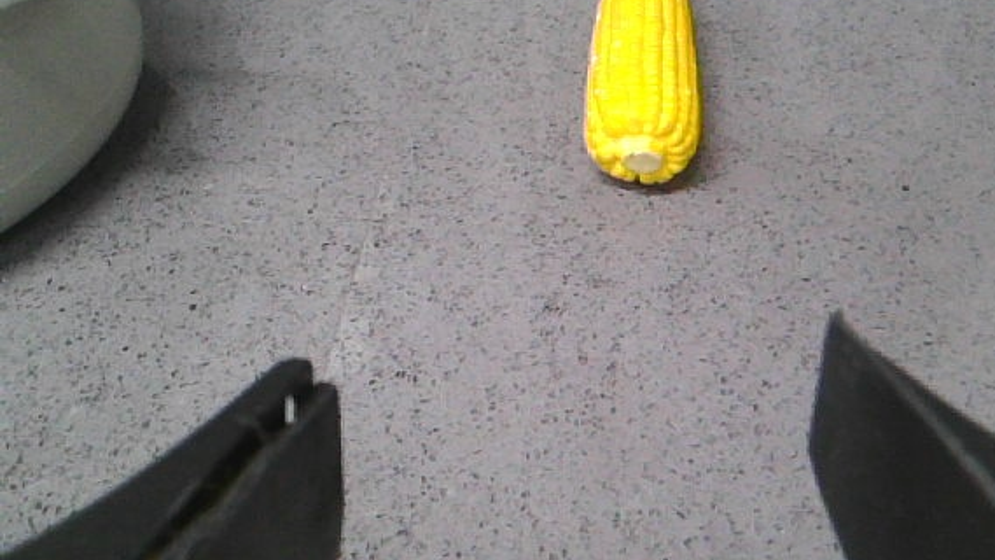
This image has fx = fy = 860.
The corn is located 27 cm from the end effector's fingertips.
